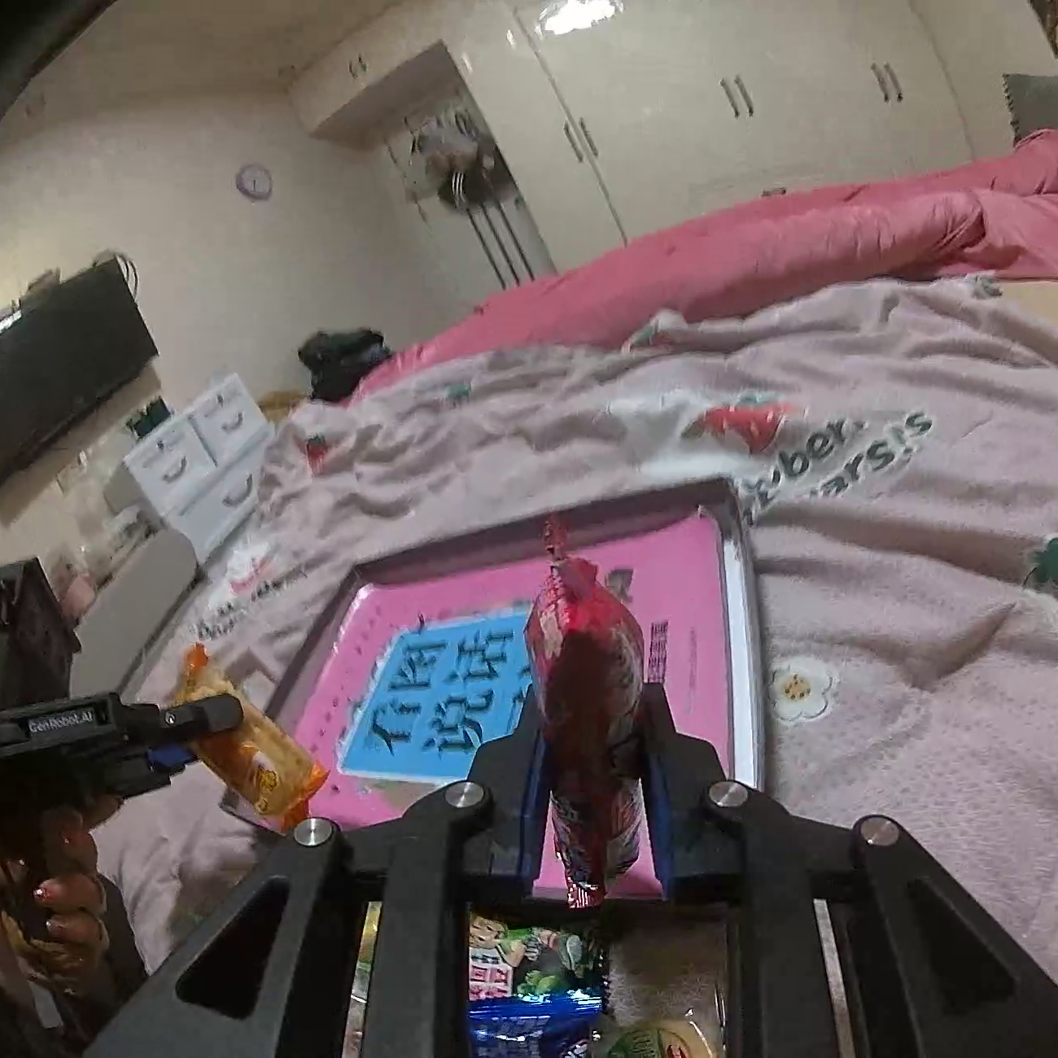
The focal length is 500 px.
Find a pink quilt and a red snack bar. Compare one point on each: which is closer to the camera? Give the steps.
Pink quilt: at (837, 233), depth ≈ 53.4 cm
Red snack bar: at (583, 640), depth ≈ 8.1 cm
Comparison: 8.1 < 53.4
Closer: red snack bar
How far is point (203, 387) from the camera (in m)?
1.163
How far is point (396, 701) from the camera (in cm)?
28.1
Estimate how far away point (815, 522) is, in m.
0.252
